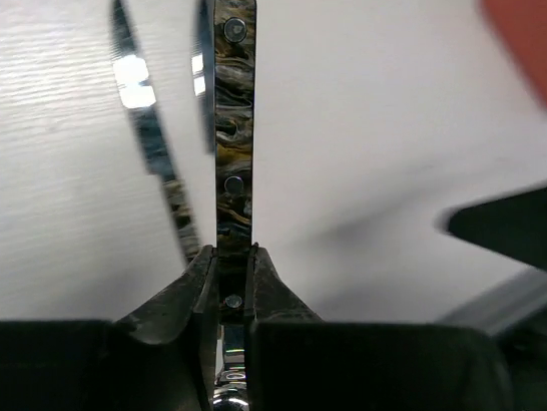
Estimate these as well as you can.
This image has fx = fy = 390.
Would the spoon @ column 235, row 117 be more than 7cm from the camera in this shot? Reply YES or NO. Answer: YES
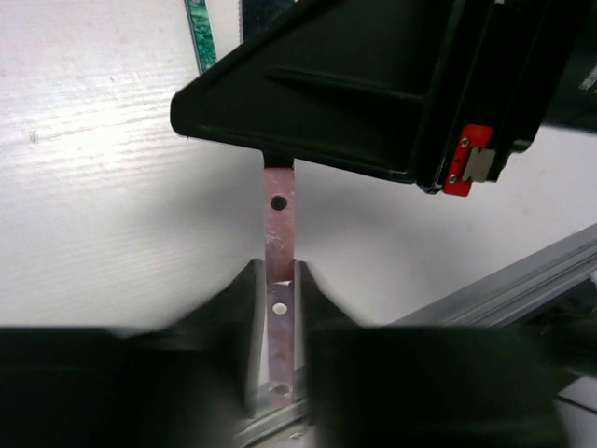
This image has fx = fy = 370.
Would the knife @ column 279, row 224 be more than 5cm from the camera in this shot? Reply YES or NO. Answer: YES
